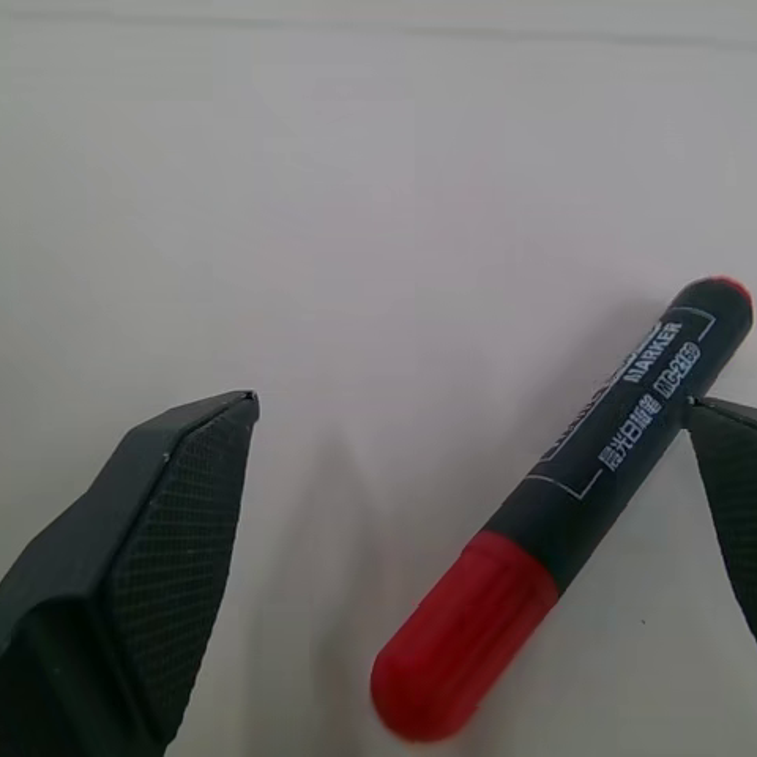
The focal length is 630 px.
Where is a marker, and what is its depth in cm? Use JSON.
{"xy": [440, 663], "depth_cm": 9.2}
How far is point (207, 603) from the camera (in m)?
0.078
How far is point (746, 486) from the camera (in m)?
0.083
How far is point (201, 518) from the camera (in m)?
0.076
